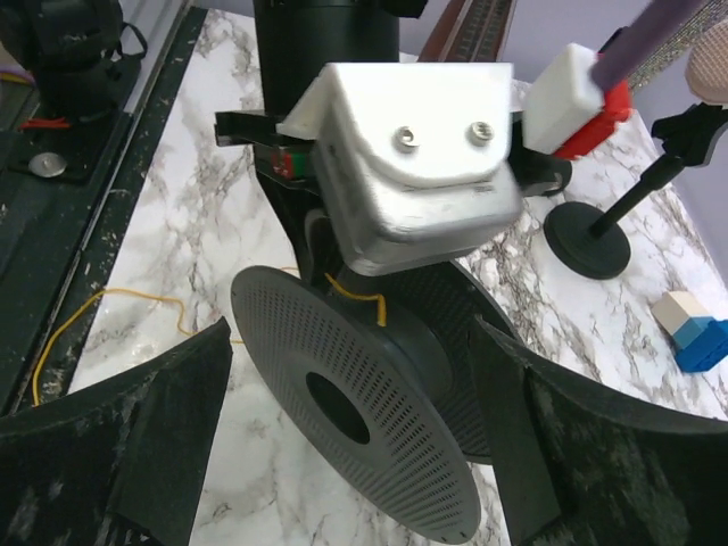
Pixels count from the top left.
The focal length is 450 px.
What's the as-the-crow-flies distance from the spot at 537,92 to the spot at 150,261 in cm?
37.8
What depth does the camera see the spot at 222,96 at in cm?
53.4
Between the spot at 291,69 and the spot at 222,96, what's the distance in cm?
42.4
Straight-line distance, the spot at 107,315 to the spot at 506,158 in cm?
36.1
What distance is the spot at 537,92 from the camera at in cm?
10.6
